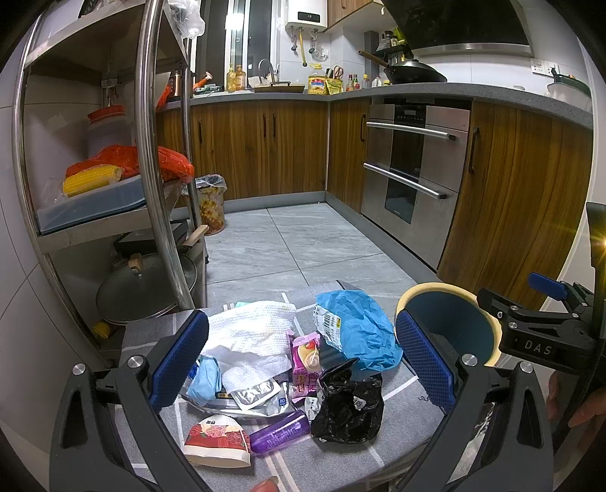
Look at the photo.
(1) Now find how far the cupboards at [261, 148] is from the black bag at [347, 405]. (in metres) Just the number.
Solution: 1.458
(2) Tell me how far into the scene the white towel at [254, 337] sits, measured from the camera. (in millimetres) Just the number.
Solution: 319
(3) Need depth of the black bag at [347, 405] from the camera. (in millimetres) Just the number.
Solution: 225
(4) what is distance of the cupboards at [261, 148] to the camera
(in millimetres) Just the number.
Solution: 1387
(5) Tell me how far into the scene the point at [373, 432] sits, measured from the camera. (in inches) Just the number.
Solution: 8.5
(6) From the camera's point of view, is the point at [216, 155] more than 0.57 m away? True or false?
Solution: true
